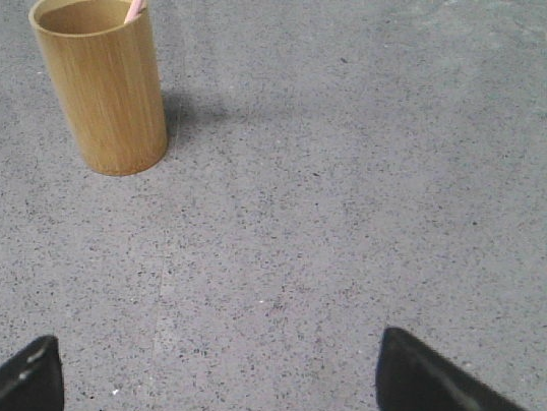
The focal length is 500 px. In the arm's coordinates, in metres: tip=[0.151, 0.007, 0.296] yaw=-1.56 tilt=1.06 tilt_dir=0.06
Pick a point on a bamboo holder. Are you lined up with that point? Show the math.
Bamboo holder: at (101, 58)
Going straight down, the gripper lands: below the image
Offset right in the image: about -0.090 m
Offset up in the image: about 0.263 m
Image right, in the arm's axes = (cos(yaw), sin(yaw)) = (cos(-1.56), sin(-1.56)) = (0.011, -1.000)
Image up, in the arm's axes = (-sin(yaw), cos(yaw)) = (1.000, 0.011)
Move = offset right * image right + offset up * image up = -0.090 * (0.011, -1.000) + 0.263 * (1.000, 0.011) = (0.262, 0.093) m
Goal = tip + move = (0.151, 0.007) + (0.262, 0.093) = (0.413, 0.100) m
Length of the move = sqrt(0.262^2 + 0.093^2) = 0.278 m
Lined up (within 0.02 m)? 0.278 >= 0.02, so no
